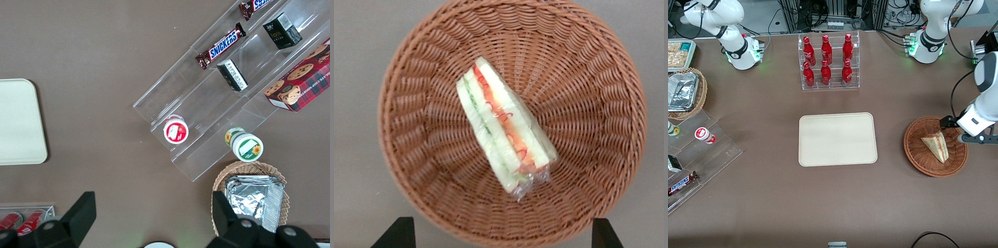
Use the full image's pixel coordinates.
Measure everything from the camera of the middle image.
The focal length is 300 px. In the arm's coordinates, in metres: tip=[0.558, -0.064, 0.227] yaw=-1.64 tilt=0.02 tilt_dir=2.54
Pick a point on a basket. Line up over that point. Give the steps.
Basket: pixel (604, 168)
Spot straight below the gripper: (515, 164)
Gap right in the picture ≈ 0.102 m
Gap up in the picture ≈ -0.037 m
Picture right, in the arm's axes = (cos(yaw), sin(yaw)) = (cos(-1.64), sin(-1.64)) = (-0.069, -0.998)
Picture up, in the arm's axes = (-sin(yaw), cos(yaw)) = (0.998, -0.069)
Move = gap right × picture right + gap up × picture up = 0.102 × (-0.069, -0.998) + (-0.037) × (0.998, -0.069) = (-0.044, -0.099) m
Target = tip + move = (0.558, -0.064) + (-0.044, -0.099) = (0.514, -0.163) m
Length of the move = √((-0.044)² + (-0.099)²) = 0.108 m
Lined up already (within 0.02 m)? 0.108 ≥ 0.02, so no
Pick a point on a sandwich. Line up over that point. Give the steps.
Sandwich: pixel (503, 126)
Spot straight below the gripper: (515, 164)
Gap right in the picture ≈ -0.012 m
Gap up in the picture ≈ 0.029 m
Picture right, in the arm's axes = (cos(yaw), sin(yaw)) = (cos(-1.64), sin(-1.64)) = (-0.069, -0.998)
Picture up, in the arm's axes = (-sin(yaw), cos(yaw)) = (0.998, -0.069)
Move = gap right × picture right + gap up × picture up = -0.012 × (-0.069, -0.998) + 0.029 × (0.998, -0.069) = (0.030, 0.010) m
Target = tip + move = (0.558, -0.064) + (0.030, 0.010) = (0.588, -0.054) m
Length of the move = √(0.030² + 0.010²) = 0.032 m
Lined up already (within 0.02 m)? 0.032 ≥ 0.02, so no
